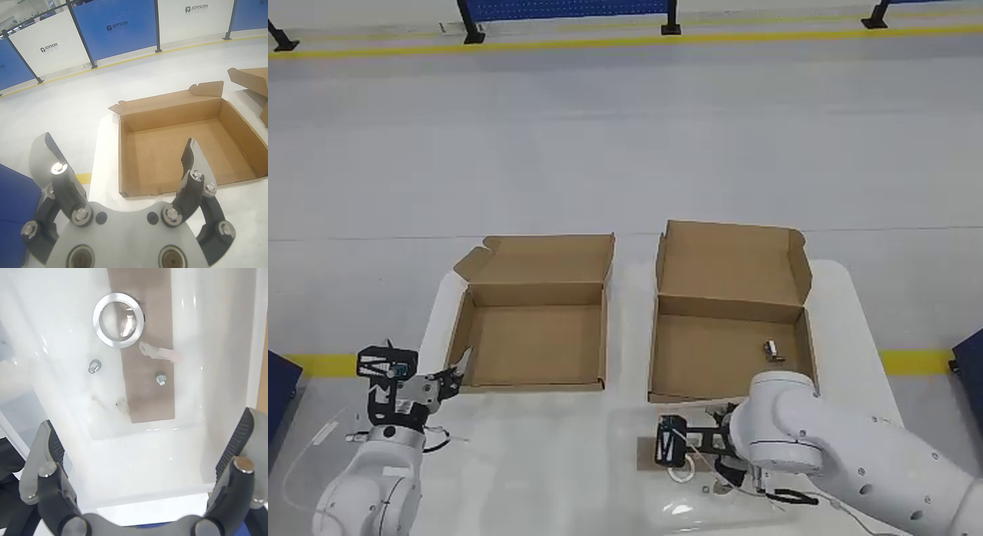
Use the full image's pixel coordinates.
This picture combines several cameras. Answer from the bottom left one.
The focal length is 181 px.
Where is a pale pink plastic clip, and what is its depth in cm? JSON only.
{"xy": [160, 352], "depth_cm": 20.5}
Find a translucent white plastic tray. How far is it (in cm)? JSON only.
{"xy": [61, 344], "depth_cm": 19.4}
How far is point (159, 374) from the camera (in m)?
0.22
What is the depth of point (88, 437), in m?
0.27
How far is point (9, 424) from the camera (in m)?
0.14
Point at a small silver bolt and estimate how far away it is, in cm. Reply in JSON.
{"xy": [94, 366], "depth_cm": 20.8}
